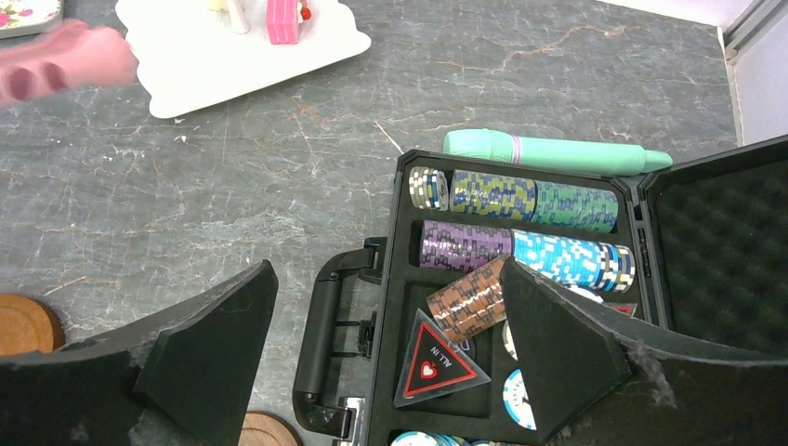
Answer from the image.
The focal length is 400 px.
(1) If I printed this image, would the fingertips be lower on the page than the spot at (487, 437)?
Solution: No.
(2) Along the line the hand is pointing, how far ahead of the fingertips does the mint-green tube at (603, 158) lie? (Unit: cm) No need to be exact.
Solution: Approx. 22 cm.
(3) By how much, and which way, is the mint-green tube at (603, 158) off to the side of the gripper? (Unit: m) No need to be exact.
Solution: 0.21 m to the right.
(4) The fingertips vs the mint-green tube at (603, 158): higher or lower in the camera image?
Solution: Lower.
